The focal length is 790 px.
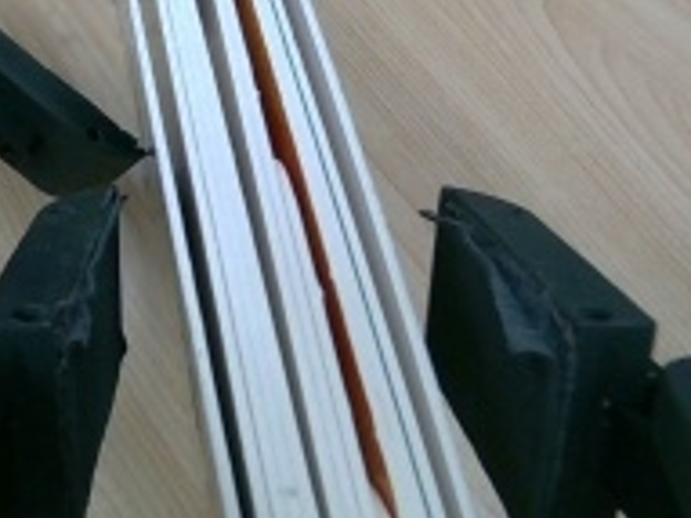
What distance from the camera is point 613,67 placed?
28.4cm

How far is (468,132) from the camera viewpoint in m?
0.26

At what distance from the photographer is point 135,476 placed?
187 mm

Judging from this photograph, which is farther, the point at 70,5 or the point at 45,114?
the point at 70,5

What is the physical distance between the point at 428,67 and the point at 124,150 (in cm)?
14.5

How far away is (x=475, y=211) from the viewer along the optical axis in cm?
9.6

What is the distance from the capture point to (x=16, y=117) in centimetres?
15.0

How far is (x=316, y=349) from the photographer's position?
0.08 meters

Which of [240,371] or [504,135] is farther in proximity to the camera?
[504,135]

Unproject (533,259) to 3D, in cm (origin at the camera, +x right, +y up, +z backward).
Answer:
(1.9, 0.0, -8.7)

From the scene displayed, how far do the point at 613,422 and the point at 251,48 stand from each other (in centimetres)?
7.9

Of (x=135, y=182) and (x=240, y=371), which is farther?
(x=135, y=182)

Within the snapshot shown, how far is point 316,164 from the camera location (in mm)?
93

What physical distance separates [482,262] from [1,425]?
0.05m

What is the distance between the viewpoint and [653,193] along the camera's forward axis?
25.4 cm

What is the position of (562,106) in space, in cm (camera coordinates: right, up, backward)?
(7.0, 5.1, -27.1)

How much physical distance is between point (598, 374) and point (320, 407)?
0.03 metres

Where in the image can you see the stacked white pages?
(269,291)
